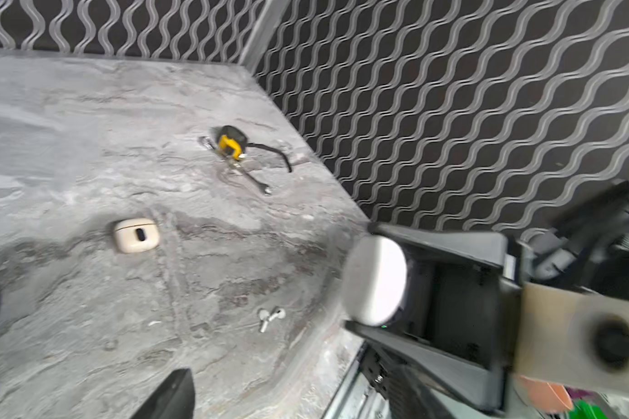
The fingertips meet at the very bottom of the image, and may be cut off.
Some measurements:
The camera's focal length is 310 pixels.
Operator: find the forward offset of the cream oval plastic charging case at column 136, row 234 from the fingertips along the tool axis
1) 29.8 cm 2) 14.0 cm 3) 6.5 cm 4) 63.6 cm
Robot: 1
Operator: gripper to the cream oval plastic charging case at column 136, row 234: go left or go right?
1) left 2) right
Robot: 1
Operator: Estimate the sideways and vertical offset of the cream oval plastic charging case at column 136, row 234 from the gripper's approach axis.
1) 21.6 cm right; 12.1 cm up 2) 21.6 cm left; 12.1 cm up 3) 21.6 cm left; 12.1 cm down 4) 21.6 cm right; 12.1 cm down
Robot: 3
